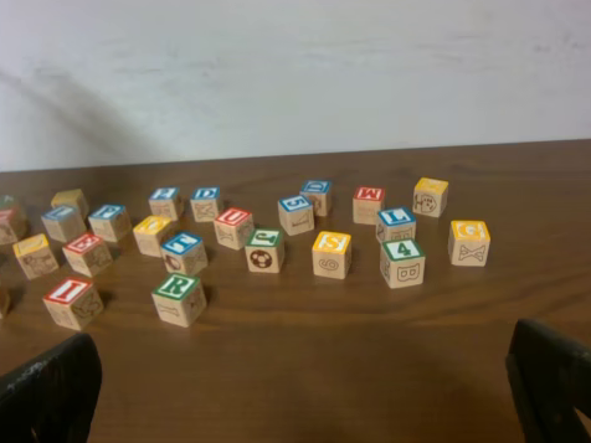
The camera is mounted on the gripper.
(1) Exceeds 60 millimetres in width: the cube at (333, 242)? Return a boolean.
Solution: False
(2) With the gripper opened to 32 millimetres, will the block at (179, 295) fit between the fingers? Return a boolean.
Solution: False
(3) Let me know the depth of the cube at (333, 242). Report lengths in mm.
Solution: 363 millimetres
(4) Give me the depth of the block at (179, 295). Report lengths in mm.
Solution: 320 millimetres
